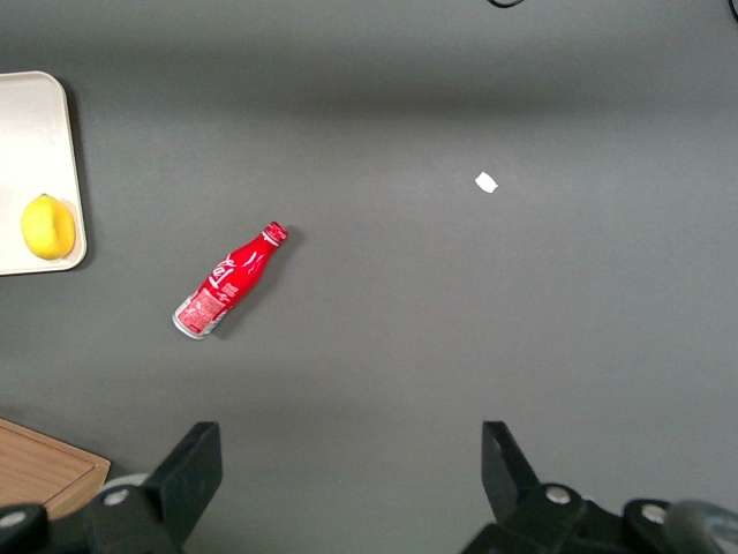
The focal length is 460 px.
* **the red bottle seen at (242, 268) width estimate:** 1.9 inches
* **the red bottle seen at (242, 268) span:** 7.0 inches
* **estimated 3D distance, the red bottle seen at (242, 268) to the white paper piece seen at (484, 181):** 12.4 inches
